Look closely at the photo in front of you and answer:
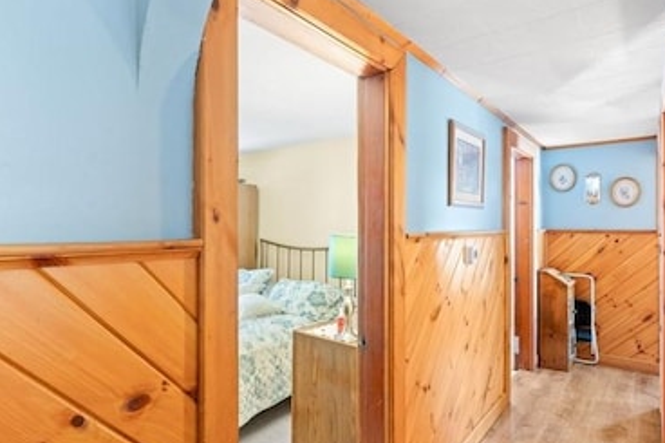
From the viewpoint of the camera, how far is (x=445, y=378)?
7.73 ft

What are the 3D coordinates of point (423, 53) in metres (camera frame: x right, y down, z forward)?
(0.45, -0.83, 2.17)

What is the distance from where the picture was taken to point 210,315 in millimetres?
1055

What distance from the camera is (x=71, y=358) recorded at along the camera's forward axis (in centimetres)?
81

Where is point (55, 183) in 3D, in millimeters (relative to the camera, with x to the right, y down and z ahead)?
(-550, -73, 815)

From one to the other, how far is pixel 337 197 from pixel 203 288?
3544 millimetres

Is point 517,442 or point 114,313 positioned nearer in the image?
point 114,313

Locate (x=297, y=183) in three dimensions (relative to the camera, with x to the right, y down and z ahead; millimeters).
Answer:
(-424, -423, 4849)

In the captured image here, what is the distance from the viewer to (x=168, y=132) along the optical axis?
102 centimetres

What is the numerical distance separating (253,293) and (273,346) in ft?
4.29

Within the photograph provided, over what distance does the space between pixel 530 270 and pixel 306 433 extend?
2843 millimetres

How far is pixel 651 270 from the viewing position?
13.8ft

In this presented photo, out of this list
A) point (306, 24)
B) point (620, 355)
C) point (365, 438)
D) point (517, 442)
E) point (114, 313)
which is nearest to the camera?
point (114, 313)

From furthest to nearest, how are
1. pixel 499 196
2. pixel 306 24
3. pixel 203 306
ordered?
pixel 499 196 → pixel 306 24 → pixel 203 306

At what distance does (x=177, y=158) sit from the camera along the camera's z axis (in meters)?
1.04

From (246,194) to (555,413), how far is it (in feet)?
11.9

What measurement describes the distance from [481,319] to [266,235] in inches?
114

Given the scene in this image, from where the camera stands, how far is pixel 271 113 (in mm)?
3463

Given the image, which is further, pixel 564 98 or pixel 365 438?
pixel 564 98

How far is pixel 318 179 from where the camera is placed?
4.67 meters

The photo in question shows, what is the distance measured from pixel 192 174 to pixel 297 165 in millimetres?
3820

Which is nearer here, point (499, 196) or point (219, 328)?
point (219, 328)

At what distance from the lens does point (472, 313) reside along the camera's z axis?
275 cm
